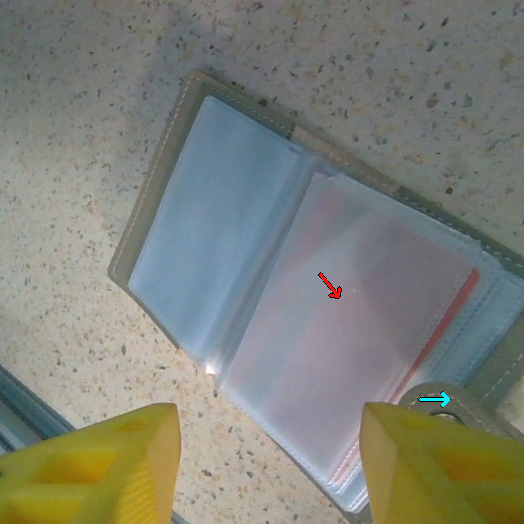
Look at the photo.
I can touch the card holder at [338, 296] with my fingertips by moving 23 mm right, 1 mm up and 55 mm forward.
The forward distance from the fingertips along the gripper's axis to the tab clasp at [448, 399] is 18 mm.
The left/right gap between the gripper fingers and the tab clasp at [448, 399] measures 47 mm right.
